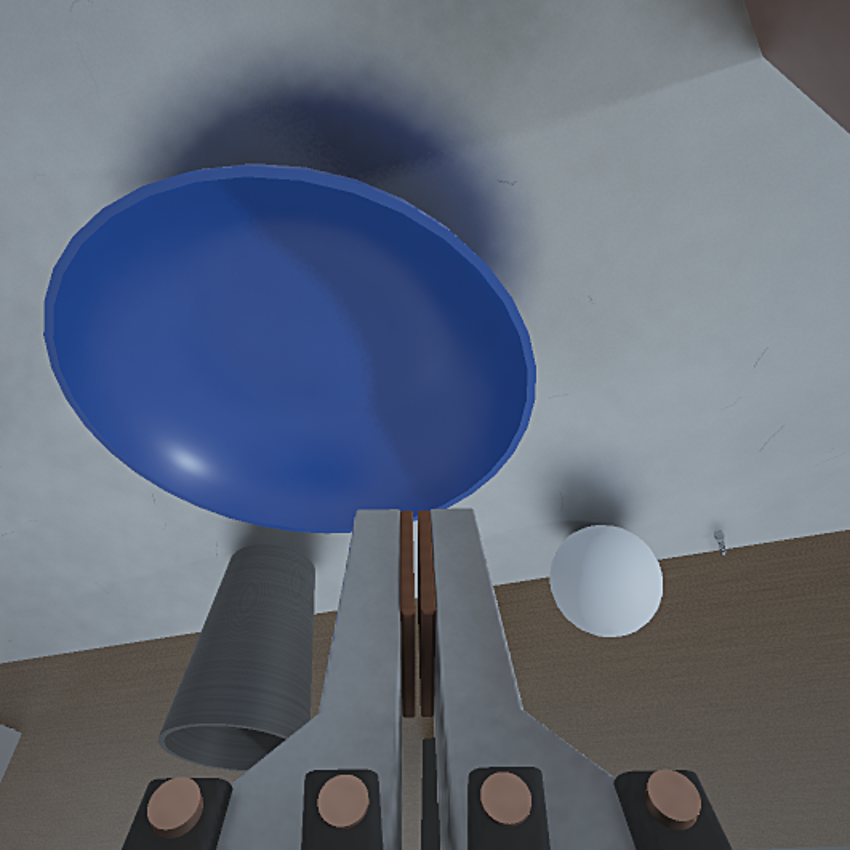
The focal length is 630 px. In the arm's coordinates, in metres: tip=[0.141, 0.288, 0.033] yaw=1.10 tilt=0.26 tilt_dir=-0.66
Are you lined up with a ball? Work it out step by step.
Ball: pixel (605, 581)
Where the gripper would land: (426, 226)
Offset right in the image: about 0.089 m
Offset up in the image: about -0.186 m
Image right, in the arm's axes = (cos(yaw), sin(yaw)) = (cos(1.10), sin(1.10)) = (0.454, 0.891)
Image up, in the arm's axes = (-sin(yaw), cos(yaw)) = (-0.891, 0.454)
Move = offset right * image right + offset up * image up = 0.089 * (0.454, 0.891) + (-0.186) * (-0.891, 0.454) = (0.206, -0.005) m
Target = tip + move = (0.141, 0.288) + (0.206, -0.005) = (0.347, 0.283) m
Length of the move = sqrt(0.206^2 + (-0.005)^2) = 0.206 m
Lined up (within 0.02 m)? 0.206 >= 0.02, so no
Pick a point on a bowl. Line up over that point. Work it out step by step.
Bowl: pixel (288, 348)
Where the gripper would land: (426, 226)
Offset right in the image: about -0.057 m
Offset up in the image: about -0.076 m
Image right, in the arm's axes = (cos(yaw), sin(yaw)) = (cos(1.10), sin(1.10)) = (0.454, 0.891)
Image up, in the arm's axes = (-sin(yaw), cos(yaw)) = (-0.891, 0.454)
Move = offset right * image right + offset up * image up = -0.057 * (0.454, 0.891) + (-0.076) * (-0.891, 0.454) = (0.042, -0.085) m
Target = tip + move = (0.141, 0.288) + (0.042, -0.085) = (0.183, 0.203) m
Length of the move = sqrt(0.042^2 + (-0.085)^2) = 0.095 m
Lined up to begin with (within 0.02 m)? 0.095 >= 0.02, so no
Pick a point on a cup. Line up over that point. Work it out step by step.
Cup: pixel (248, 663)
Where the gripper would land: (426, 226)
Offset right in the image: about -0.086 m
Offset up in the image: about -0.221 m
Image right, in the arm's axes = (cos(yaw), sin(yaw)) = (cos(1.10), sin(1.10)) = (0.454, 0.891)
Image up, in the arm's axes = (-sin(yaw), cos(yaw)) = (-0.891, 0.454)
Move = offset right * image right + offset up * image up = -0.086 * (0.454, 0.891) + (-0.221) * (-0.891, 0.454) = (0.158, -0.177) m
Target = tip + move = (0.141, 0.288) + (0.158, -0.177) = (0.299, 0.111) m
Length of the move = sqrt(0.158^2 + (-0.177)^2) = 0.237 m
Lined up to begin with (within 0.02 m)? 0.237 >= 0.02, so no
